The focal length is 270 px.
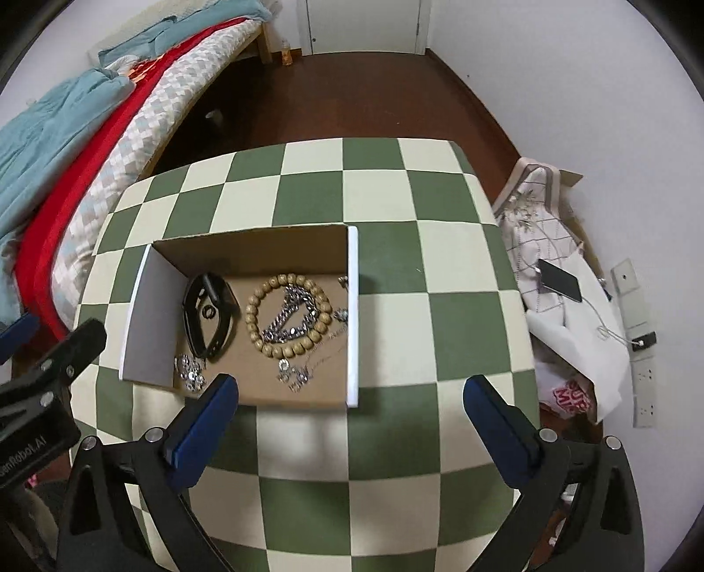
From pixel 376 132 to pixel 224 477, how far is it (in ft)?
3.931

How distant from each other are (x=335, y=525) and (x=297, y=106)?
150.2cm

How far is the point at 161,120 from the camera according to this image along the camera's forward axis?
439 mm

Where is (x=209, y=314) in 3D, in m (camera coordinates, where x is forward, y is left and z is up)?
(0.237, 0.136, -0.014)

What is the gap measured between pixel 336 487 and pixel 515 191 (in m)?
0.681

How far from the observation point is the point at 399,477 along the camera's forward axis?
186mm

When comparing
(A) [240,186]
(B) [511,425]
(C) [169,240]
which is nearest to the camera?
(B) [511,425]

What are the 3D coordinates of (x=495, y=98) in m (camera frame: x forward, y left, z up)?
(0.875, -0.684, 0.943)

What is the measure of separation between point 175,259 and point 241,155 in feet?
0.643

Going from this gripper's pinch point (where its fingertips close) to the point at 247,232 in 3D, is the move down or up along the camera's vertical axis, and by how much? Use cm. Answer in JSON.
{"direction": "up", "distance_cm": 8.6}

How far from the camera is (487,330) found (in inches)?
8.98

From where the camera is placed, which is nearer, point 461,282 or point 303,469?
point 303,469

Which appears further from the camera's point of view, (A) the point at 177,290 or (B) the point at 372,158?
(B) the point at 372,158

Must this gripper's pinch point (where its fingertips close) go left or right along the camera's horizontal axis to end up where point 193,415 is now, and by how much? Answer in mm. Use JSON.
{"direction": "left", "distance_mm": 55}

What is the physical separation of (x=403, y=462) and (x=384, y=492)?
31mm

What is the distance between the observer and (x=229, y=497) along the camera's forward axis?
0.177 metres

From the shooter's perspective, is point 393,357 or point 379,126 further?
point 379,126

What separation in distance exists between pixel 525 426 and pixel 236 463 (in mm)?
221

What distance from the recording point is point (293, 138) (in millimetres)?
982

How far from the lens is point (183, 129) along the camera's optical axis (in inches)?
42.72

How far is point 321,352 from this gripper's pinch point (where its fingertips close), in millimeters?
98

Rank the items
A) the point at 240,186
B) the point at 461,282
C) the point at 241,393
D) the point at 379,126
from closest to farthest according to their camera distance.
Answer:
the point at 241,393
the point at 461,282
the point at 240,186
the point at 379,126

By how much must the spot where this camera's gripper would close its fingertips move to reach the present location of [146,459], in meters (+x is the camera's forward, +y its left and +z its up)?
(-0.078, 0.060, -0.010)

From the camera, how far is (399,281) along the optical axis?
24.7 cm

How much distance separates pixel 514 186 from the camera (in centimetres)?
53.5

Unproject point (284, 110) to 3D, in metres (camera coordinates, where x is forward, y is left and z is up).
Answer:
(1.081, 0.323, 0.937)

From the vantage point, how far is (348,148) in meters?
0.315
